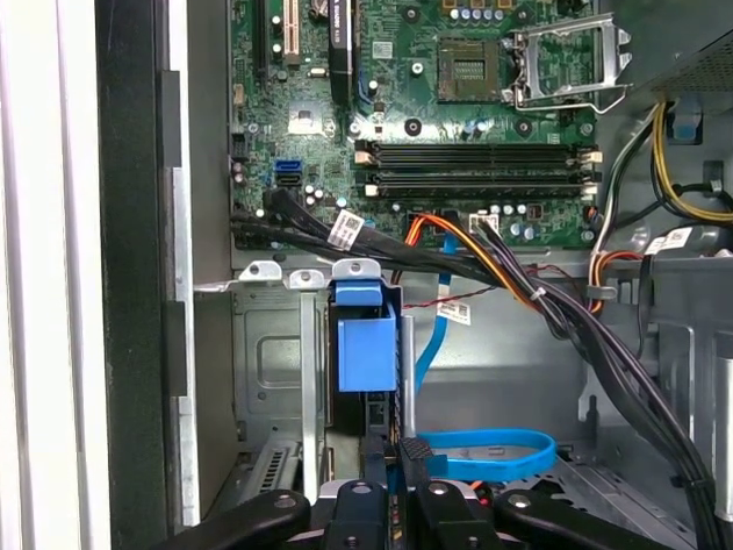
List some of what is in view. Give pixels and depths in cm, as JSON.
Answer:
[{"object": "green motherboard", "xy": [435, 113], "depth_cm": 31.0}]

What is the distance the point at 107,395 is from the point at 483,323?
0.821 feet

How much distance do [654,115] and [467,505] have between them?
11.97 inches

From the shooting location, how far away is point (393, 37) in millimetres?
309

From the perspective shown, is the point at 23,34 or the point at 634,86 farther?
the point at 23,34

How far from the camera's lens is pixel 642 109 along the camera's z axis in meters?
0.317

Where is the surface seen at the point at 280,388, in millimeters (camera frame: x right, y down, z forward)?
(-60, 79, 318)

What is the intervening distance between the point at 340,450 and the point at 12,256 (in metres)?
0.290

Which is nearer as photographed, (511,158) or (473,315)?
(511,158)

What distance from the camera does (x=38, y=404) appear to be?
31.8 centimetres

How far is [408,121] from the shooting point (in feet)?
1.013

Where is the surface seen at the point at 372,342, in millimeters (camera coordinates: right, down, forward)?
(2, 24, 167)

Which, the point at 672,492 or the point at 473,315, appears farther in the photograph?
the point at 473,315

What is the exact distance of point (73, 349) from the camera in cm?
31.9

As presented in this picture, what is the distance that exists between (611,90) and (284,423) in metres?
0.310

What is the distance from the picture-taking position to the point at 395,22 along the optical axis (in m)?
0.310

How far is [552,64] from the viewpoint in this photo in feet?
1.028

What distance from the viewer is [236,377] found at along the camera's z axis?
12.42 inches
